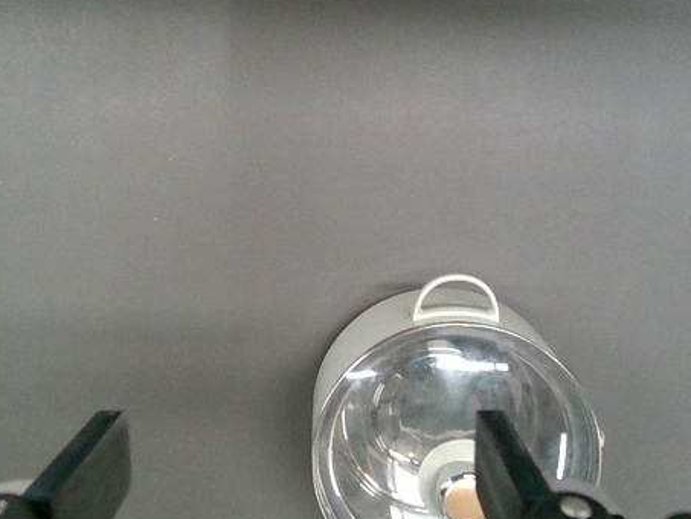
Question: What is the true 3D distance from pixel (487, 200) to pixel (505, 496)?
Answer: Roughly 49.9 centimeters.

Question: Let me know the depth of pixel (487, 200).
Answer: Estimated at 59.9 centimeters.

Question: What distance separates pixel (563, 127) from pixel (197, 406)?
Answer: Just about 47.5 centimeters.

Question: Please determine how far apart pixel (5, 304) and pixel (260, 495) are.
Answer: It comes to 33.9 centimeters.

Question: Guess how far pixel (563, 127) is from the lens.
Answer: About 58.7 centimeters.

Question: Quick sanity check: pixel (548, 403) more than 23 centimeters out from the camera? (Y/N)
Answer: Y.

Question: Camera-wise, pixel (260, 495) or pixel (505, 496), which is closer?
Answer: Pixel (505, 496) is closer.

